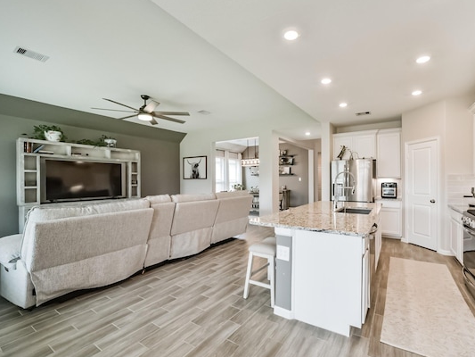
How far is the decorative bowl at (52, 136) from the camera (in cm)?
485.9
